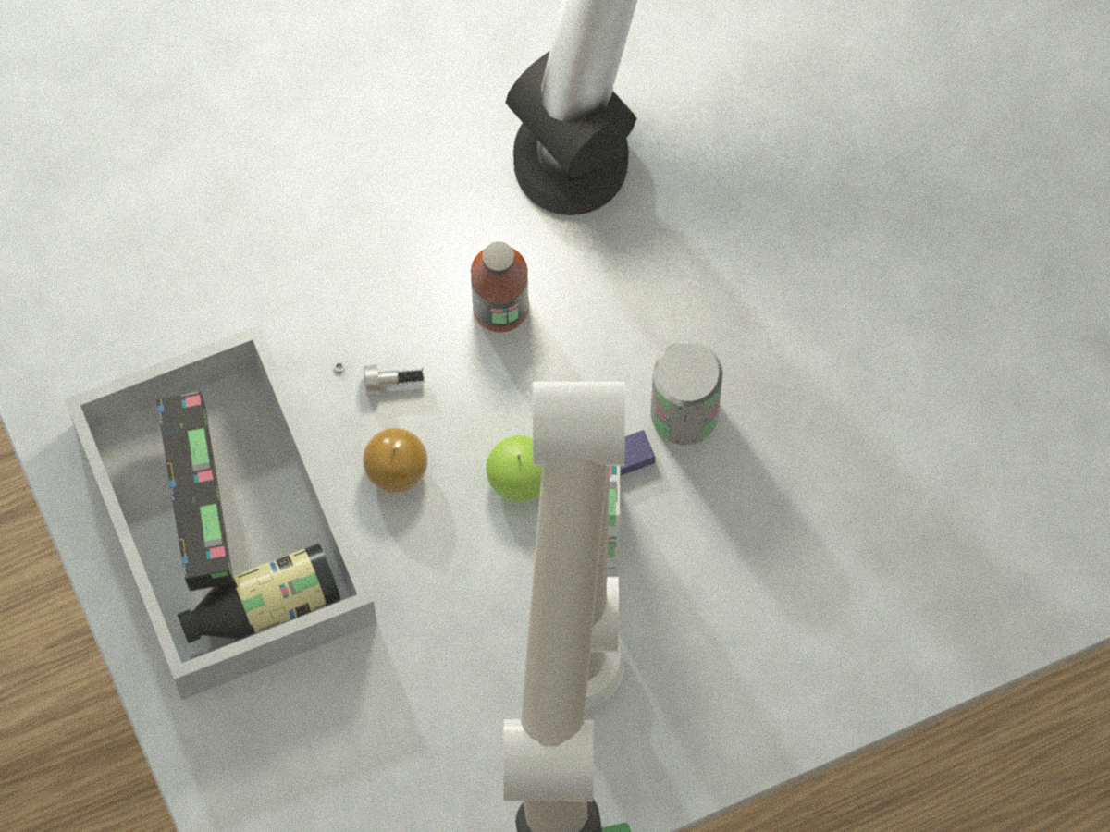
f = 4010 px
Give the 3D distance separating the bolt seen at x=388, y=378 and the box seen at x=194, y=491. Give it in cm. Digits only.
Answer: 23
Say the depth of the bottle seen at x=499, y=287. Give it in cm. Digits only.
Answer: 383
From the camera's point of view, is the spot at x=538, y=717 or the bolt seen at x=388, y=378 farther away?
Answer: bolt seen at x=388, y=378
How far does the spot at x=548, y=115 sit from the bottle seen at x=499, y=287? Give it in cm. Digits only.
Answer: 17
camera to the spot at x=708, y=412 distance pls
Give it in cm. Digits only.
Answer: 382
